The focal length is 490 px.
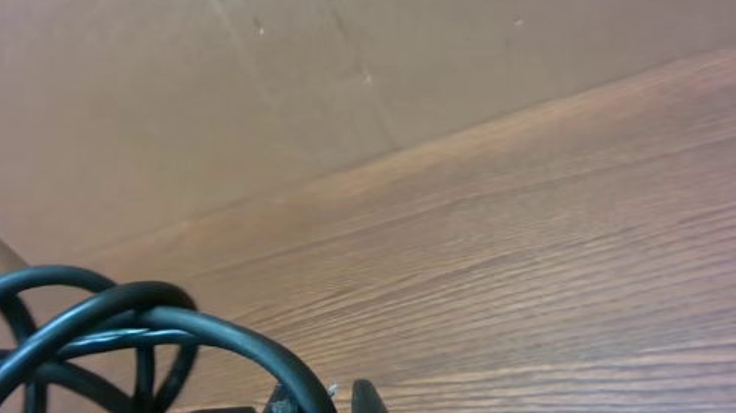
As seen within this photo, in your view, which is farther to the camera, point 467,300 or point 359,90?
point 359,90

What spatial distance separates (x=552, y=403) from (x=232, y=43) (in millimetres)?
547

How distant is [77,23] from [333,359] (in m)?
0.56

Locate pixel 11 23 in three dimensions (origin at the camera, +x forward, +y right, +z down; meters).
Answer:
(0.652, -0.489, -0.251)

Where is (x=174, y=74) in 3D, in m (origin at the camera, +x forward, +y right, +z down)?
(0.670, -0.267, -0.181)

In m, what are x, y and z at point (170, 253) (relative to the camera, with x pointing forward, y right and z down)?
(0.750, -0.309, 0.073)

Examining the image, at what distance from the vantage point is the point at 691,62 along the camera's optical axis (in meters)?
0.57

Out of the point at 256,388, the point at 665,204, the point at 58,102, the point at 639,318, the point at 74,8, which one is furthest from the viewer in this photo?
the point at 58,102

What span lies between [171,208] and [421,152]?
0.44 meters

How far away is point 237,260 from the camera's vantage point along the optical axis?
647mm

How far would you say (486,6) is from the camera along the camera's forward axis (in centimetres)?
57.4

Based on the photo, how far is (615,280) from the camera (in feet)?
1.26

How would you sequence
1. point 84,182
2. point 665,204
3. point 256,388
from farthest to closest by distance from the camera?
point 84,182, point 256,388, point 665,204

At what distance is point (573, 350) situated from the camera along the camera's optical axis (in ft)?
1.16

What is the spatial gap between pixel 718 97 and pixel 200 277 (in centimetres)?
62.6

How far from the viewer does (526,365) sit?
0.36 m

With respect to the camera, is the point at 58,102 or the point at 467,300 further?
the point at 58,102

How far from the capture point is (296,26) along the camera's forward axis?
611 mm

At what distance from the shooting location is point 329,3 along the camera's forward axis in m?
0.59

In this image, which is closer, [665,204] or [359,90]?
[665,204]

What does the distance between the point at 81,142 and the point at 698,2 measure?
33.27 inches

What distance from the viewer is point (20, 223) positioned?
89.3cm

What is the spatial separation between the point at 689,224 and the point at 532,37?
291mm
